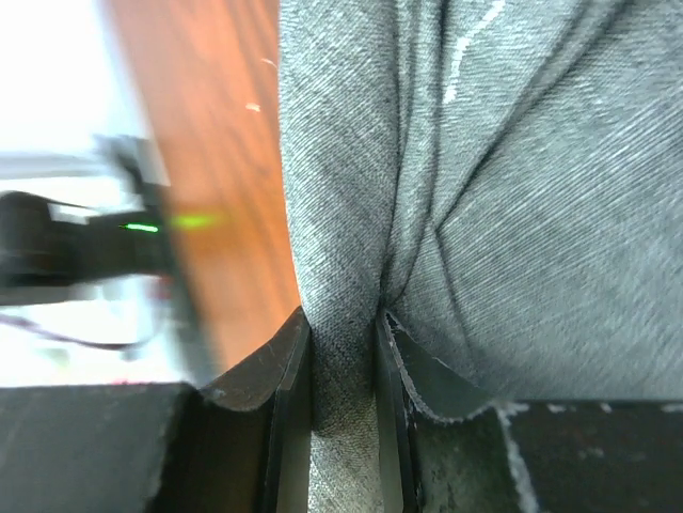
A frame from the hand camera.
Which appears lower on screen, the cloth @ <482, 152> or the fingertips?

The fingertips are lower in the photo.

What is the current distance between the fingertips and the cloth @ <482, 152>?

That's about 7.1 cm.

